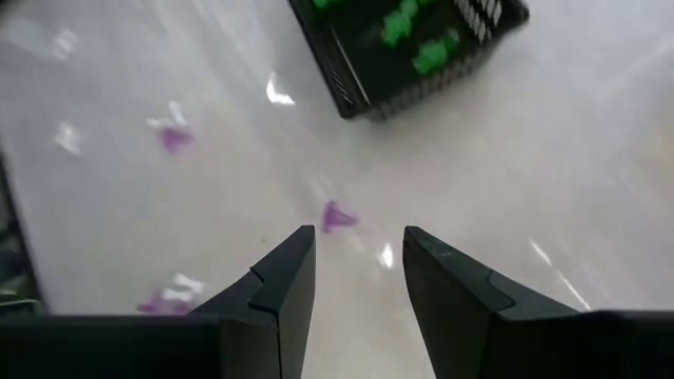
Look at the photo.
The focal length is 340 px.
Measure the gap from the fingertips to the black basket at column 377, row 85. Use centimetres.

about 16.9 cm

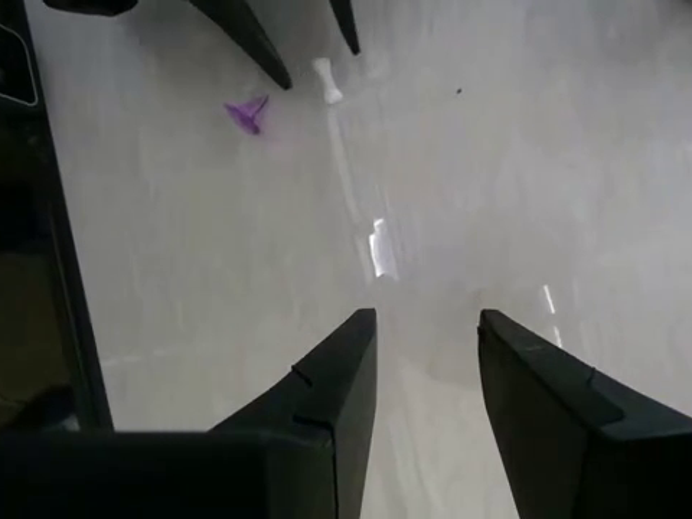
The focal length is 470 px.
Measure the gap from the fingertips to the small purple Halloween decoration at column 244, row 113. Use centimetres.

about 19.5 cm

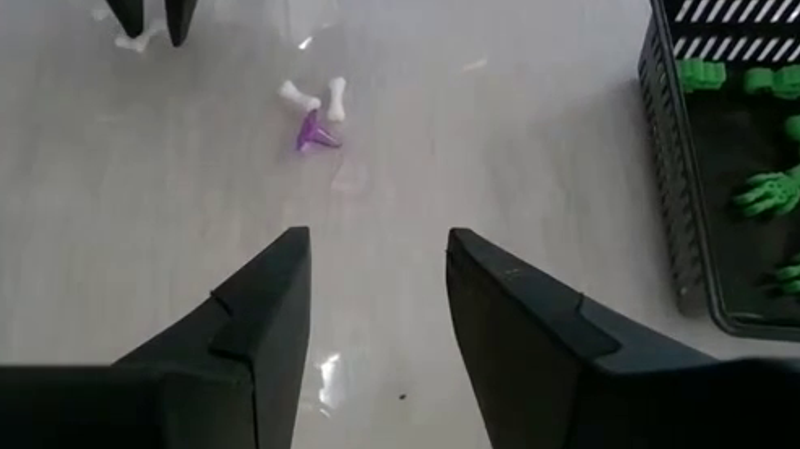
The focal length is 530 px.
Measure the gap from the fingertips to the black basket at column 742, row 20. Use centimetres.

about 23.5 cm

